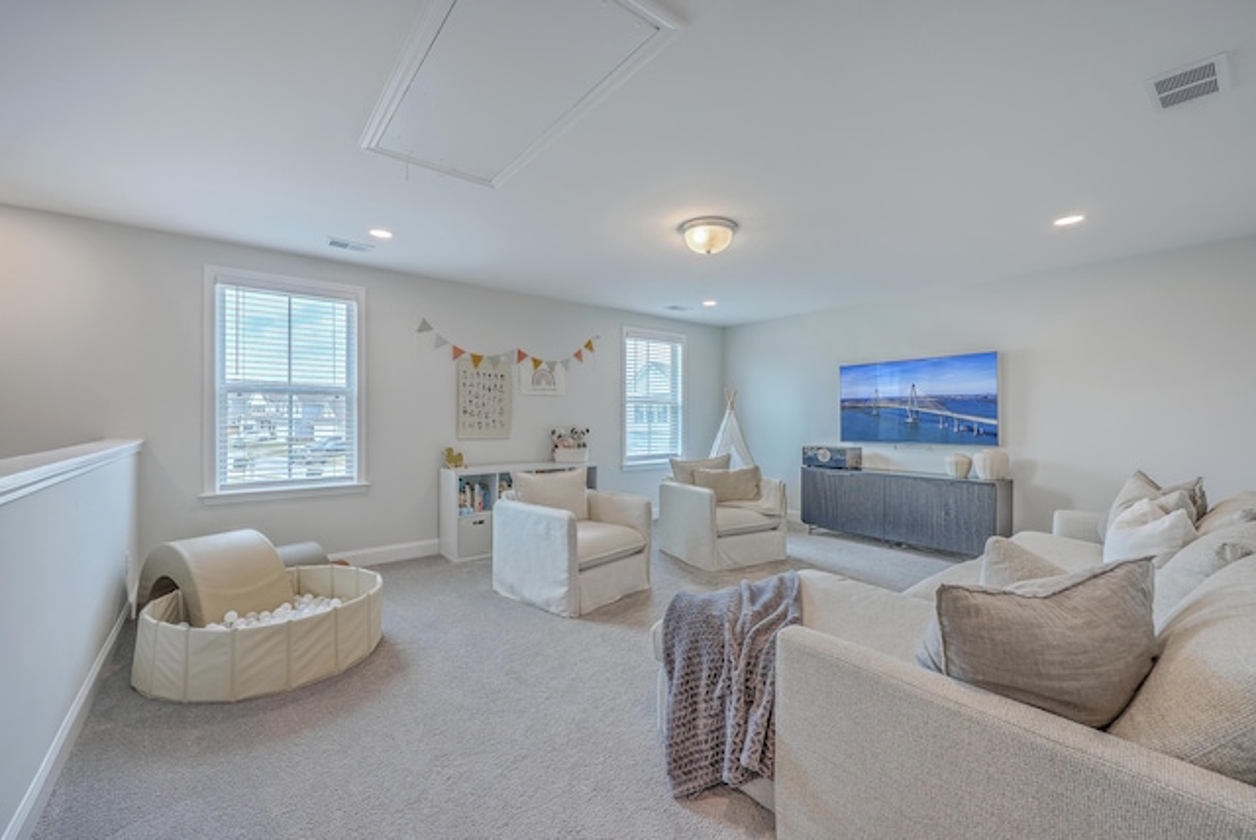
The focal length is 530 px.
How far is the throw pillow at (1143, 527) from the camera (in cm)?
215.4
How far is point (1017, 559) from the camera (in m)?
1.434
